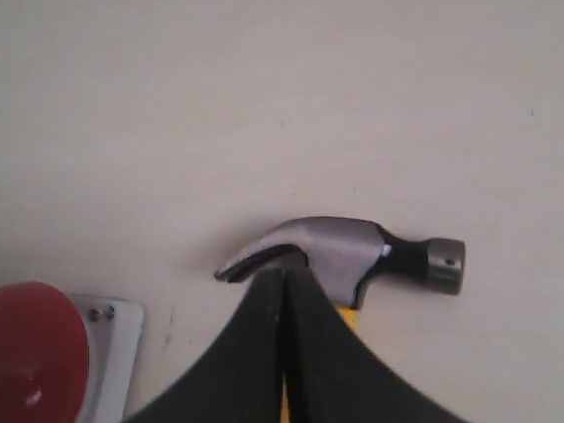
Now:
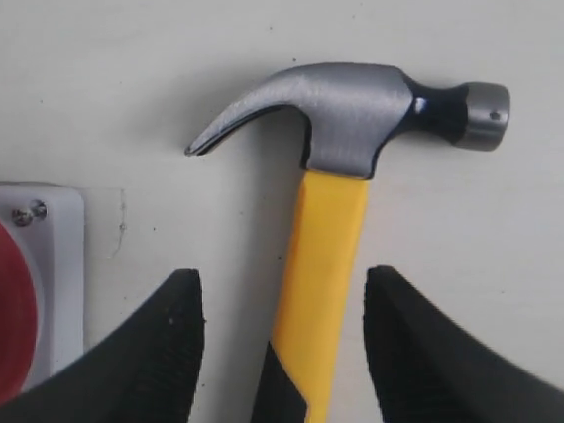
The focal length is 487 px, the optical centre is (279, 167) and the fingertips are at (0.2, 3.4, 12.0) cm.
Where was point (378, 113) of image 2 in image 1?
[359, 255]
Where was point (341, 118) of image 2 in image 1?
[331, 257]
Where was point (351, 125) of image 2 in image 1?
[338, 263]
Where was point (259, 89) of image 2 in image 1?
[272, 232]
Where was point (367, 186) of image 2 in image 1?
[354, 314]
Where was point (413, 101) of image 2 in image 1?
[383, 247]
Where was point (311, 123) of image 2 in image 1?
[308, 259]
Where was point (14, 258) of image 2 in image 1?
[83, 343]
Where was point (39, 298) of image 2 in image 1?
[91, 380]
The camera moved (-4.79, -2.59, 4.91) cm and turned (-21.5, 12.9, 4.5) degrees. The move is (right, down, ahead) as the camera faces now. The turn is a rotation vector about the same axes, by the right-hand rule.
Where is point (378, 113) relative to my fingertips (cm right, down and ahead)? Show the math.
Match in image 1: (359, 255)
Lens distortion: small
Corrected for the turn = (359, 255) rotated by (21.5, -12.9, -4.5) degrees = (247, 67)
Disparity in x = 247 - 378 = -131 px
Pixels from centre = 247 - 279 = -32 px
Depth = (focal length × move right - pixels from centre × move ahead) / disparity = (487 × (-4.79) - (-32) × 4.91) / (-131) = (-2332.73 - (-157.12)) / (-131) = -2175.61 / (-131) = 16.6 cm
Right of the camera = (x - centre x) × depth / focal length = (378 - 279) × 16.6 / 487 = 3.4 cm
Down from the camera = (y - centre y) × depth / focal length = (113 - 167) × 16.6 / 487 = -1.8 cm
From the fingertips = (right, down, depth) - fingertips = (3.4, -1.8, 16.6) - (0.2, 3.4, 12.0) = (3.2, -5.2, 4.6) cm
Between the fingers? no
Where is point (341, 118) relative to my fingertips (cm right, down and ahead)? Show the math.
Match in image 1: (331, 257)
Lens distortion: small
Corrected for the turn = (331, 257) rotated by (21.5, -12.9, -4.5) degrees = (219, 71)
Disparity in x = 219 - 341 = -122 px
Pixels from centre = 219 - 279 = -60 px
Depth = (focal length × move right - pixels from centre × move ahead) / disparity = (487 × (-4.79) - (-60) × 4.91) / (-122) = (-2332.73 - (-294.6)) / (-122) = -2038.13 / (-122) = 16.7 cm
Right of the camera = (x - centre x) × depth / focal length = (341 - 279) × 16.7 / 487 = 2.1 cm
Down from the camera = (y - centre y) × depth / focal length = (118 - 167) × 16.7 / 487 = -1.7 cm
From the fingertips = (right, down, depth) - fingertips = (2.1, -1.7, 16.7) - (0.2, 3.4, 12.0) = (1.9, -5.1, 4.7) cm
Between the fingers? no
